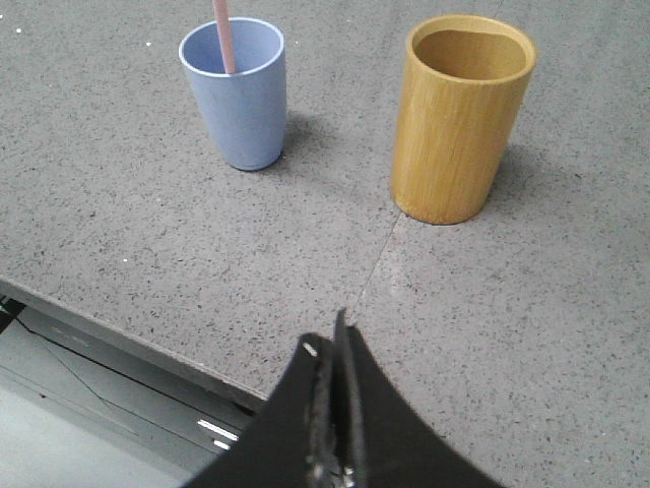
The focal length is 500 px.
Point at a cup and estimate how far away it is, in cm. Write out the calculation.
Location: (239, 93)
Opposite edges: (195, 95), (286, 92)
Size in the image = √((286 - 195)² + (95 - 92)²) = 91 px
True size ≈ 6.9 cm
Distance from the camera = focal length × true size / size in the image = 500 × 6.9 / 91 = 37.9 cm
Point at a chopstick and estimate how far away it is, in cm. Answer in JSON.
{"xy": [221, 35], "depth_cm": 31.5}
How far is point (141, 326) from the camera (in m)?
0.349
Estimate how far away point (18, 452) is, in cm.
110.1
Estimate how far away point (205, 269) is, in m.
0.378
